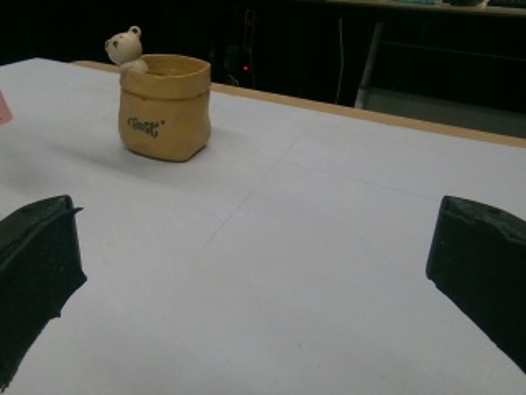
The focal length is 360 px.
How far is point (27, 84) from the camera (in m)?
0.50
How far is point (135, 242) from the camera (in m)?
0.23
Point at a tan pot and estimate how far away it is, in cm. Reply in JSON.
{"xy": [163, 97], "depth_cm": 28.5}
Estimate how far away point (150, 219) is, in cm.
25.0
